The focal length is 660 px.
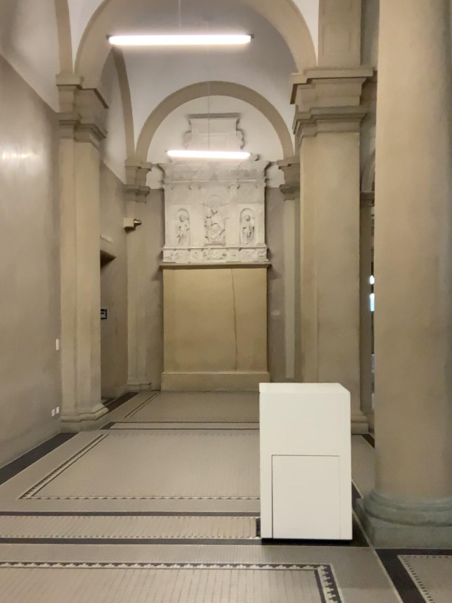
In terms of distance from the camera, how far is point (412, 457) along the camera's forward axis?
440 cm

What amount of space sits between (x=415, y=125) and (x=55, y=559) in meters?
3.61

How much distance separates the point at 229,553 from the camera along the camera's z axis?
4106 millimetres

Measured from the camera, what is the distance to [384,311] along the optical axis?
14.7ft

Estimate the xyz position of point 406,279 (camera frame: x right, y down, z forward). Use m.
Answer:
(1.20, -0.14, 4.43)

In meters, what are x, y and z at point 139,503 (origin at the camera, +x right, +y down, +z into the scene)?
(-0.65, 1.52, 4.91)

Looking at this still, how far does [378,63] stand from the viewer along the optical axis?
470 centimetres

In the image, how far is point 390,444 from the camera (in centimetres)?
447

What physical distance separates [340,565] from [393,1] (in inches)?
147

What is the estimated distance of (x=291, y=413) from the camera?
14.3 ft

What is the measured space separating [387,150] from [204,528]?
2.88m

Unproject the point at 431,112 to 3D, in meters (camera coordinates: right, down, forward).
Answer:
(1.36, -1.25, 4.42)

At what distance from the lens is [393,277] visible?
4472 millimetres

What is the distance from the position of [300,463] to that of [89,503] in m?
1.69

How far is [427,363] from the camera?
14.6ft

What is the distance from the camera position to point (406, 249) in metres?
4.43
